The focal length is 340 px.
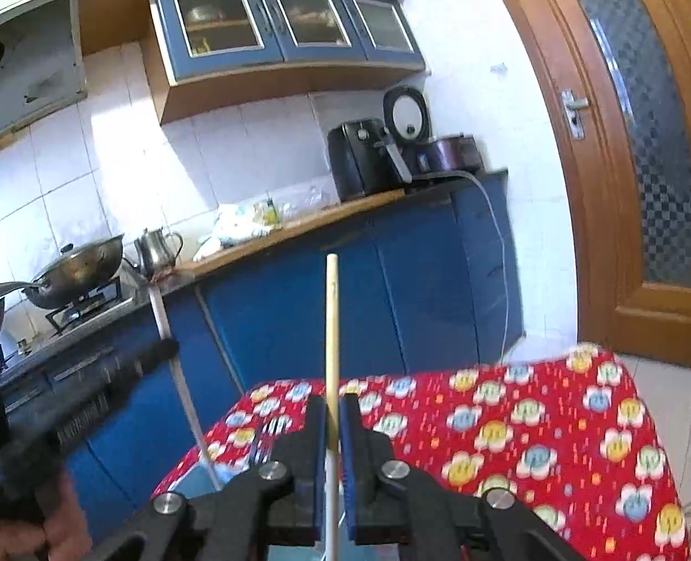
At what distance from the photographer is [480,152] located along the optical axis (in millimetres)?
1333

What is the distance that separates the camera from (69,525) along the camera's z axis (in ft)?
0.310

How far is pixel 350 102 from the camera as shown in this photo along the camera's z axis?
56.94 inches

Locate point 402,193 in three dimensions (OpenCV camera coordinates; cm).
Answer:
(16.0, -24.7, 93.6)

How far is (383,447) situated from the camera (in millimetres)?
87

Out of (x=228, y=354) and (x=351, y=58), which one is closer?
(x=228, y=354)

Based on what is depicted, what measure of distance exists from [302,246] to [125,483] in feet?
2.288

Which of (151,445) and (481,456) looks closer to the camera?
(481,456)

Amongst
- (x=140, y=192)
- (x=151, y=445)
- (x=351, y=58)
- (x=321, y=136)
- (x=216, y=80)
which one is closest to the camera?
(x=151, y=445)

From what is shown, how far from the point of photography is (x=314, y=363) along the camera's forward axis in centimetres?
82.3

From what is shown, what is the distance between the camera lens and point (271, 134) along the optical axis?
1.253 m

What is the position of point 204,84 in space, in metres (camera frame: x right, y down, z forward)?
(-0.414, -0.609, 0.851)

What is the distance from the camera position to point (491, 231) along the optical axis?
49.32 inches

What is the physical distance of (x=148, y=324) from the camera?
595mm

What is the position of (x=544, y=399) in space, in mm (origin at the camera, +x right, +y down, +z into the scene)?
(229, 128, 323)

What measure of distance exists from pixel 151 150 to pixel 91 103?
33.1 cm

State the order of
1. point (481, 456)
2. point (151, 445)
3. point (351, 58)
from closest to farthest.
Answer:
point (481, 456), point (151, 445), point (351, 58)

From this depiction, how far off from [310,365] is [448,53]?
1.392 meters

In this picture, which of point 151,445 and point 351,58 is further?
point 351,58

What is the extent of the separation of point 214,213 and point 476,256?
962 mm

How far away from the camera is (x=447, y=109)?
136.0 centimetres

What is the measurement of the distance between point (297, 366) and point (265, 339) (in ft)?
0.358

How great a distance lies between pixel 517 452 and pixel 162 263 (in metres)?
1.031
